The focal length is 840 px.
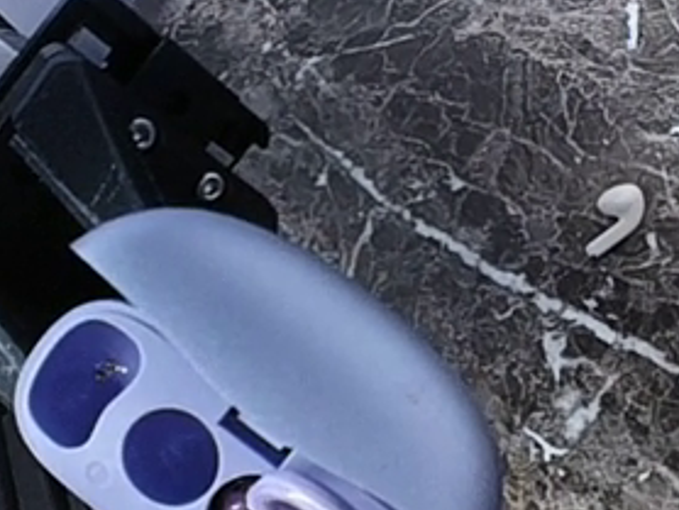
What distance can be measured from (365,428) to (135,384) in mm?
36

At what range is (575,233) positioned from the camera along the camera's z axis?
0.319 meters

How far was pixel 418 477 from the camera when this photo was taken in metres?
0.088

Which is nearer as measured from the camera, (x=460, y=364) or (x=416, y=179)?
(x=460, y=364)

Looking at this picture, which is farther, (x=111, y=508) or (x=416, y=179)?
(x=416, y=179)

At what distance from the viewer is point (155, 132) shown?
0.168 metres

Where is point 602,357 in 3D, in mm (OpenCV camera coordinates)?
(93, 37, 287)

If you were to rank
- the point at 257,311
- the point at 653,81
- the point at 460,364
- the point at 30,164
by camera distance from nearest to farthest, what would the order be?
1. the point at 257,311
2. the point at 30,164
3. the point at 460,364
4. the point at 653,81

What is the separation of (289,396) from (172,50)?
122 millimetres

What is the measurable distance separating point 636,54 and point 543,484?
7.65 inches

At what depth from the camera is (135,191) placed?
0.462ft

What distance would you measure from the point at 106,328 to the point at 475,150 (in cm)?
27.7

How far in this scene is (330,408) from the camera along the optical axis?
8.9cm

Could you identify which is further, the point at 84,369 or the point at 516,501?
the point at 516,501

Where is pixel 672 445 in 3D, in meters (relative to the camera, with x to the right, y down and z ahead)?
(0.109, 0.065, 0.258)

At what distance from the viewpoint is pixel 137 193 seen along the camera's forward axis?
0.140m

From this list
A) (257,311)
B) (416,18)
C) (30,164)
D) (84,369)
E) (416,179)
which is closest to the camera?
(257,311)

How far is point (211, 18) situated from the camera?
53.2cm

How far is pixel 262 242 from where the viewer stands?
0.311 feet

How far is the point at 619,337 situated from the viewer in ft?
0.944

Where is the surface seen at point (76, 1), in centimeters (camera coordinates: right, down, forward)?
(-6.0, -5.7, 17.9)

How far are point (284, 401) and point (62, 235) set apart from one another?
11.0cm

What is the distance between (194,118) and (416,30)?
258 mm
